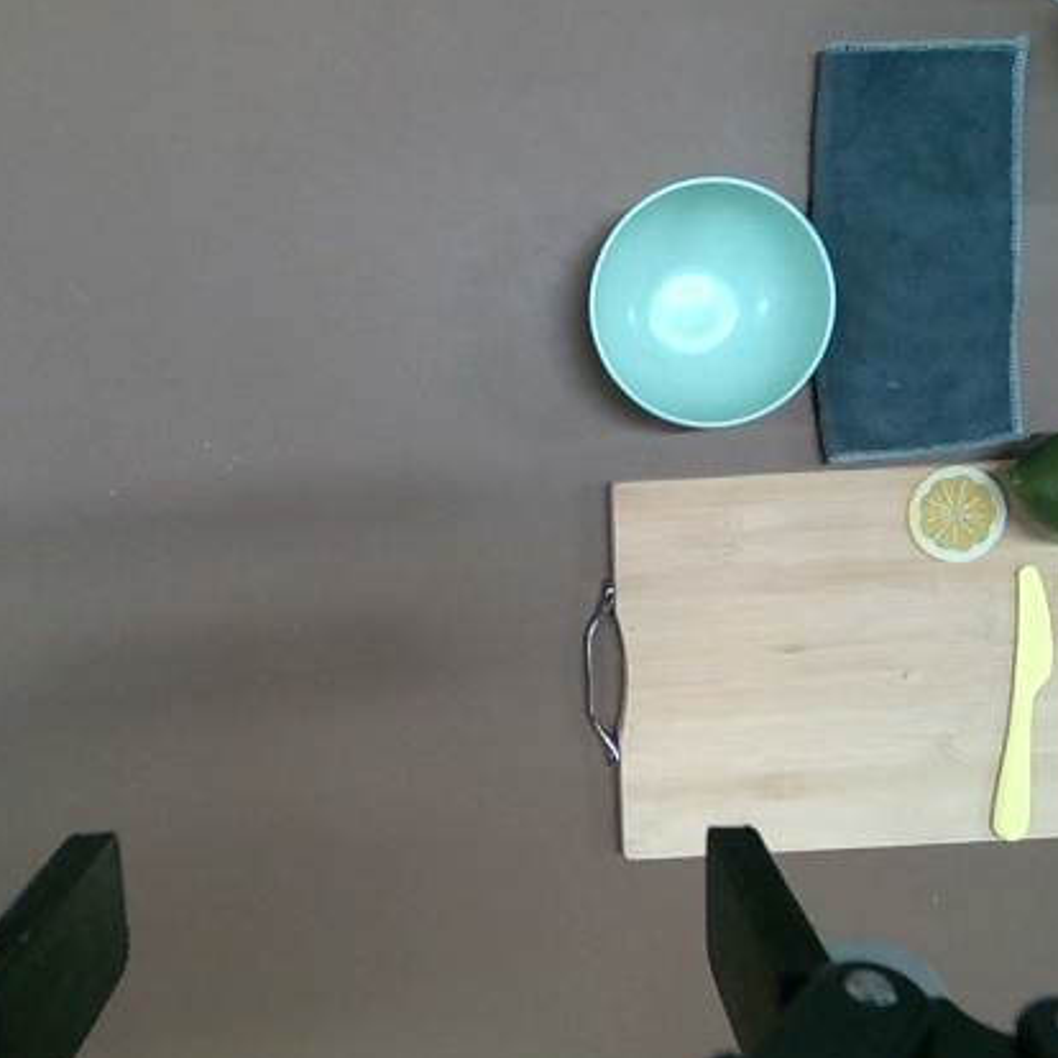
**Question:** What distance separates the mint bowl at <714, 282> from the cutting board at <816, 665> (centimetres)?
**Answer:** approximately 23.8 cm

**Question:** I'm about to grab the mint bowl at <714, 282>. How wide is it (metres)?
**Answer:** approximately 0.132 m

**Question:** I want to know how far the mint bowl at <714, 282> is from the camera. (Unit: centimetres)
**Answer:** approximately 56.9 cm

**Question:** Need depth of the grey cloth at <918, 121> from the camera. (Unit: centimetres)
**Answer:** approximately 56.9 cm

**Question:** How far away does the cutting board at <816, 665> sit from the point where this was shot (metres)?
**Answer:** approximately 0.597 m

